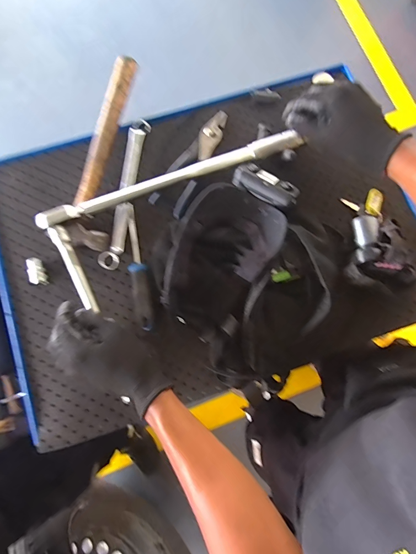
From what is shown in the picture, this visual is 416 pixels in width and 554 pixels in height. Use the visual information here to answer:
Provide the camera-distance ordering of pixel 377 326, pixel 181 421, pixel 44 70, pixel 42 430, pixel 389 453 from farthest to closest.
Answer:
pixel 44 70, pixel 377 326, pixel 42 430, pixel 181 421, pixel 389 453

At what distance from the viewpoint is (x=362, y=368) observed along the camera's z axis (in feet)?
1.778

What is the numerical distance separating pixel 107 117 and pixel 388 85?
1.762m

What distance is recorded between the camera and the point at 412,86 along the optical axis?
193.8 cm

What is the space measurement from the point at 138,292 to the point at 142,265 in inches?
1.78

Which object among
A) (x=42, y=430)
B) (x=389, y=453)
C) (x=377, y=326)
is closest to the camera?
(x=389, y=453)

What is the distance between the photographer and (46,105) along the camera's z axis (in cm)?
185.7

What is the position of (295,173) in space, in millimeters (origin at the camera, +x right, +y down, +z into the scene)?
(146, -173, 556)

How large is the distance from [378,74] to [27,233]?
6.430ft

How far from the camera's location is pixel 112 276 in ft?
1.747

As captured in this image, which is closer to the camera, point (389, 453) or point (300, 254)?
point (389, 453)

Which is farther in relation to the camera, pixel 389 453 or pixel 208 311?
pixel 208 311

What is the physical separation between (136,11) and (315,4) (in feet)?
3.334

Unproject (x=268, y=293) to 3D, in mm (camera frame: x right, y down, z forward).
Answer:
(93, 26, 511)

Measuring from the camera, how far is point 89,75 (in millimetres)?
1928

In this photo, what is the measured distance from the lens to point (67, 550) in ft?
2.875

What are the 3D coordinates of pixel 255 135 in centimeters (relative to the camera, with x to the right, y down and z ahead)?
(8.3, -24.9, 58.3)

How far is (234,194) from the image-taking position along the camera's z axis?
1.689ft

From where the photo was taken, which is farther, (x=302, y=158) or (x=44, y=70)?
(x=44, y=70)

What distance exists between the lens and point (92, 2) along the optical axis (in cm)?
188.2

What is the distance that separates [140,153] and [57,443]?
1.523 feet

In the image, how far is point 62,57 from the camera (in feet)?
6.106

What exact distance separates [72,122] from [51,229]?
5.748 ft
